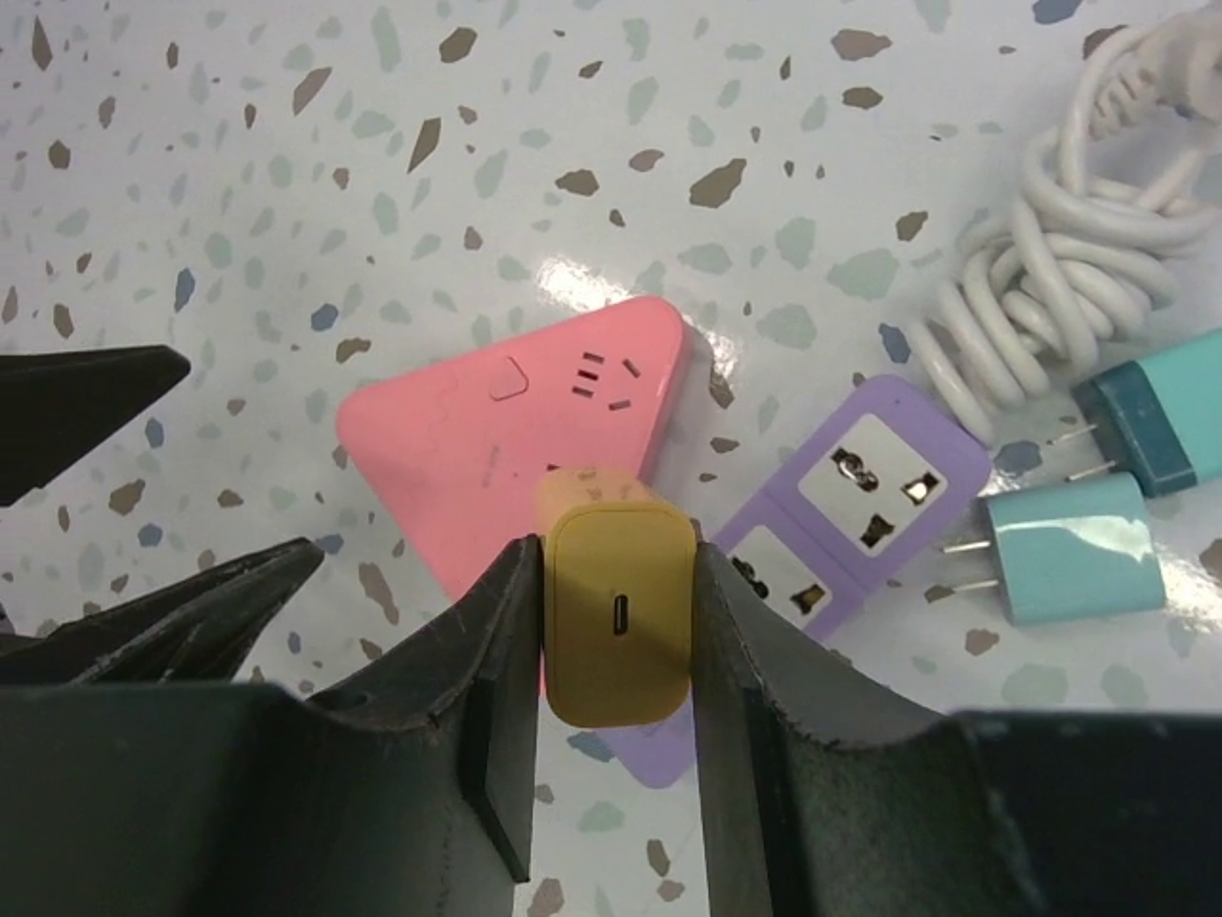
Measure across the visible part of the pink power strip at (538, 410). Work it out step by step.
Actual size ≈ 12.7 cm
Endpoints: (388, 506), (681, 321)
Size in pixels = √((681 - 388)² + (506 - 321)²) = 347 px
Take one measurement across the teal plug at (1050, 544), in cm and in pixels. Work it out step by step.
Actual size ≈ 4.0 cm
Endpoints: (1041, 488), (1062, 620)
Size in pixels = √((1062 - 1041)² + (620 - 488)²) = 134 px
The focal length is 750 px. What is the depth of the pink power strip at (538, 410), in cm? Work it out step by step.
Depth = focal length · actual size / size in pixels = 750 · 12.7 / 347 = 27.4 cm
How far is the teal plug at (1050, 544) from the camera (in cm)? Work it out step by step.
Depth = focal length · actual size / size in pixels = 750 · 4.0 / 134 = 22.4 cm
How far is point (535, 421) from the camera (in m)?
0.269
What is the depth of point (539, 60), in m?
0.316
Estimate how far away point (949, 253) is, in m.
0.263
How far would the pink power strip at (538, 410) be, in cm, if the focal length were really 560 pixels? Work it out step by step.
Depth = focal length · actual size / size in pixels = 560 · 12.7 / 347 = 20.5 cm
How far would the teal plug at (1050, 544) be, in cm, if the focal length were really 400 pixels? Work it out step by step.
Depth = focal length · actual size / size in pixels = 400 · 4.0 / 134 = 11.9 cm
